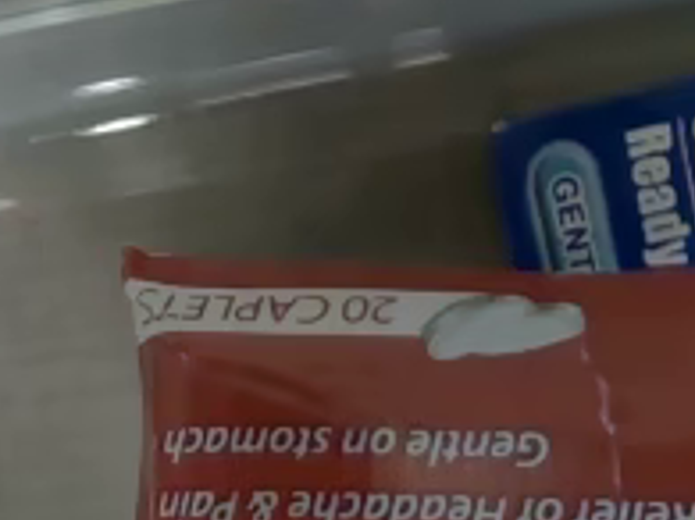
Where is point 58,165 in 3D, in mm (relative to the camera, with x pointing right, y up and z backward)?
(-42, 13, -176)

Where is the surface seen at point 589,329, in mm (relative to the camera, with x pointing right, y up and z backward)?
(18, -5, -84)

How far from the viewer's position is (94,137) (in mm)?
175

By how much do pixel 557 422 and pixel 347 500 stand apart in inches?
0.64

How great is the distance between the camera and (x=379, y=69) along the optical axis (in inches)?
6.82

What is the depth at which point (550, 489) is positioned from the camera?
3.18 inches

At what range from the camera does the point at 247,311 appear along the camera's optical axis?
91mm

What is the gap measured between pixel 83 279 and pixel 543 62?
0.075 meters

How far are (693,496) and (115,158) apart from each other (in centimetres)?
11.7

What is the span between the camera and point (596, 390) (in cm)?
8.3

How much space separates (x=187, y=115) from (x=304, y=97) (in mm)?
17

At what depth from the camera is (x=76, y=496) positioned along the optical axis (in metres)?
0.179

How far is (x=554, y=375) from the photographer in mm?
84

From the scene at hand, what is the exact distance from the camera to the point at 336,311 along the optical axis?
8.9cm

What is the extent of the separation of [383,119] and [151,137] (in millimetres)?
34

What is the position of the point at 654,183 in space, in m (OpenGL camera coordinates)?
(0.037, 0.009, -0.138)

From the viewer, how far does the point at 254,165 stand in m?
0.175
